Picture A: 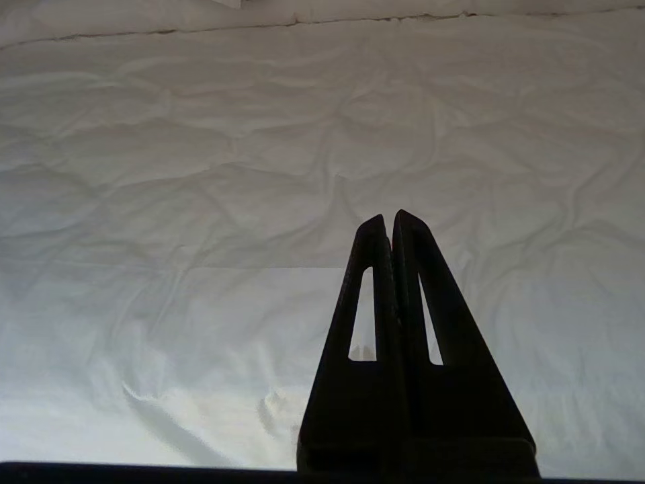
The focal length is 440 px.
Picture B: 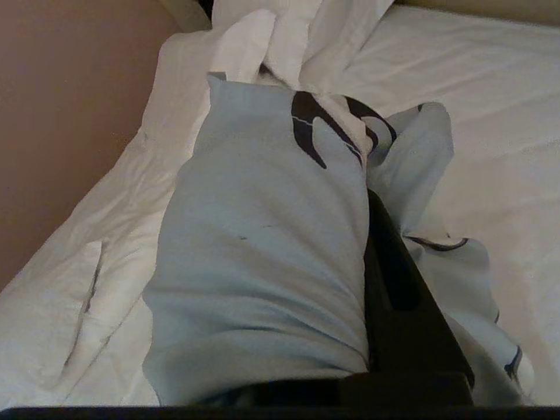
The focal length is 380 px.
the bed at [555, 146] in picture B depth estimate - 537 mm
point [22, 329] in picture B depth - 1139 mm
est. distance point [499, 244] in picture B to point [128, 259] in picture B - 1017 mm
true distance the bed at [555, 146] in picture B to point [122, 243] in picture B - 1170 mm
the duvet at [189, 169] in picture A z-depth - 605 mm
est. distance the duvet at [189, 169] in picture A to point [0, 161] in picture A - 284 mm
